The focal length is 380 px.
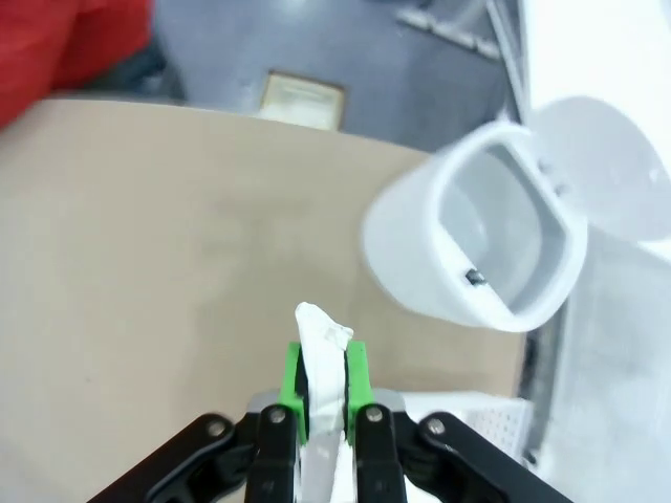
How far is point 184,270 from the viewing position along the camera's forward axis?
310 millimetres

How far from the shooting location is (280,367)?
328 mm

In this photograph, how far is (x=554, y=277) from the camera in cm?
25.6

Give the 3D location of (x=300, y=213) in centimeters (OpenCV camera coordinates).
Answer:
(-3.1, -4.3, 33.6)

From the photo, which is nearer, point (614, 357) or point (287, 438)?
point (287, 438)

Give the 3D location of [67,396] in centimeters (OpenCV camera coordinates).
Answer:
(-25.1, 12.6, 27.7)

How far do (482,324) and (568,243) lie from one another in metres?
0.10

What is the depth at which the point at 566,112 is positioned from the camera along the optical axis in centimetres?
18.4

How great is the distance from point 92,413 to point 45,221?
0.600 feet

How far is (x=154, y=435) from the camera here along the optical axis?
29.7 centimetres

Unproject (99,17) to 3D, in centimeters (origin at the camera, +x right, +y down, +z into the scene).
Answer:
(-32.2, -33.3, 36.7)

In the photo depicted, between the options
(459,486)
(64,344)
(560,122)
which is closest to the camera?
(459,486)

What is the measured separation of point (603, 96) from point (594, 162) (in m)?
0.43

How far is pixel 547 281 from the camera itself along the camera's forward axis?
258 millimetres

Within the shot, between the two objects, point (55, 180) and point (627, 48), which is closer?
point (55, 180)

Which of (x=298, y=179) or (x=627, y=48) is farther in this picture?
(x=627, y=48)

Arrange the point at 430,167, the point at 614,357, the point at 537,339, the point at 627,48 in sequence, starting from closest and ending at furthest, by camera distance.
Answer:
the point at 430,167 < the point at 627,48 < the point at 614,357 < the point at 537,339

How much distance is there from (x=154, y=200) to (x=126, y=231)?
3.7cm

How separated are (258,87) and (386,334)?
1.12 metres

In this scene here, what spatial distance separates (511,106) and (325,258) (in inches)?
60.01

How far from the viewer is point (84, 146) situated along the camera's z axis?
0.29 metres

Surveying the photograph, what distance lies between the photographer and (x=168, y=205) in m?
0.31

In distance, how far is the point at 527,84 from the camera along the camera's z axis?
0.43 meters
